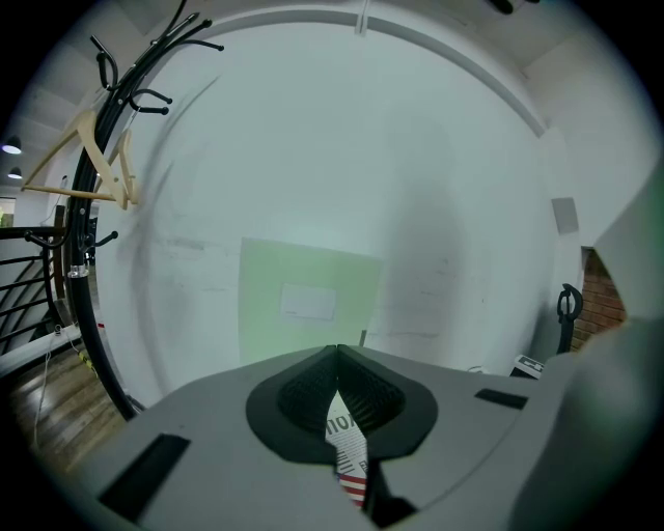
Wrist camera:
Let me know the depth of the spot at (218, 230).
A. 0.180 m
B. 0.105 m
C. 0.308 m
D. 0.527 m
C.

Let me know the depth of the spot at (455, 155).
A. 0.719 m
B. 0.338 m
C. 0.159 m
B.

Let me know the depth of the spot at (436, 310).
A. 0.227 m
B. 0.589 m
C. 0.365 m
C.

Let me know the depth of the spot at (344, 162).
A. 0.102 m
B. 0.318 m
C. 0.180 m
B.

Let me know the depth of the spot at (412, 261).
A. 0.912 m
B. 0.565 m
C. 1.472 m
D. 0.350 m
D.

